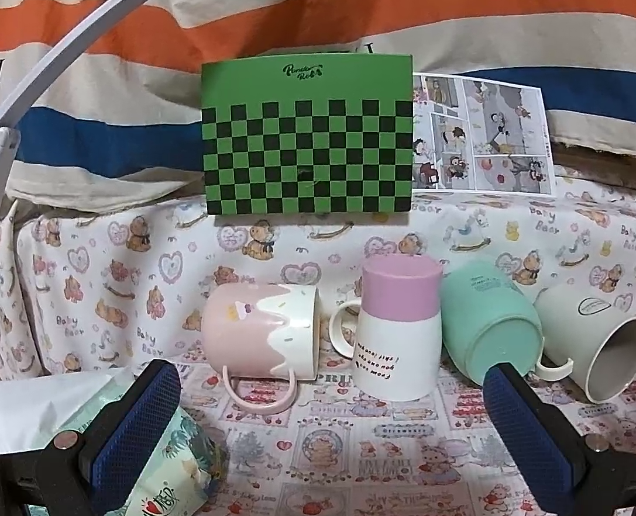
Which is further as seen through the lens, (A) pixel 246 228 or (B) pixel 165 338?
(B) pixel 165 338

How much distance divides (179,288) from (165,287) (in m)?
0.019

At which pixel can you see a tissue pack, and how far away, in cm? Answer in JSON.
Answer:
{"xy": [167, 483], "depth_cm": 15.8}

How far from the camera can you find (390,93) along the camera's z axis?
262mm

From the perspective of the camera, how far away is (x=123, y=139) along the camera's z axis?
1.071 feet

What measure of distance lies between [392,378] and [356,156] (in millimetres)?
180

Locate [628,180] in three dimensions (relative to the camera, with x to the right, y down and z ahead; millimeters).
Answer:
(492, -125, 404)

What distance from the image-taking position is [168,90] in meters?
0.330

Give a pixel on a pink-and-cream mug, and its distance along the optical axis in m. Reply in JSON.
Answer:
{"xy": [264, 331], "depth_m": 0.271}

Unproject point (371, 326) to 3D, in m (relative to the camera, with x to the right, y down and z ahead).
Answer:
(0.041, 0.054, 0.274)

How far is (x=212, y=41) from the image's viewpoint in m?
0.320

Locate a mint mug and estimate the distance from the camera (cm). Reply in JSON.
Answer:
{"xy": [492, 331], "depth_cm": 25.1}

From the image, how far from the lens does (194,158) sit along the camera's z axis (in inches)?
14.51

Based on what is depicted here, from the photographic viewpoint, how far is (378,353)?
0.889 feet

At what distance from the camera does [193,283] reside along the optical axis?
1.085 feet

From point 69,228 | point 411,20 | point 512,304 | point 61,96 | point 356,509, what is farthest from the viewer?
point 411,20

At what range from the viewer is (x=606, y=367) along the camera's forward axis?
0.252m

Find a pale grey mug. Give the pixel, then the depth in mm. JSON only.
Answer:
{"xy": [594, 346], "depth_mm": 215}

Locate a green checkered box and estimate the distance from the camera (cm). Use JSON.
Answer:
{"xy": [308, 138], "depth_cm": 27.7}

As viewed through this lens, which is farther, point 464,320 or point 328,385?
point 328,385

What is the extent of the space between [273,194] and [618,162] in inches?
21.45

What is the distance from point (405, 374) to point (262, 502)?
0.146 metres
